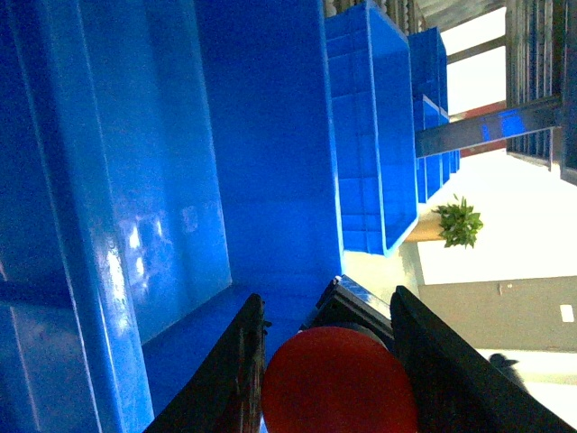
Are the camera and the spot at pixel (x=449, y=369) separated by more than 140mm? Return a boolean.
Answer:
False
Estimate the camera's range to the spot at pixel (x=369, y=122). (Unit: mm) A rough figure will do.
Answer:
About 618mm
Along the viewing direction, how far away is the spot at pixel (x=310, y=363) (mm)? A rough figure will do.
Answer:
About 79mm
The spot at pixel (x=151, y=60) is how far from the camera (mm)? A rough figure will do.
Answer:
About 402mm
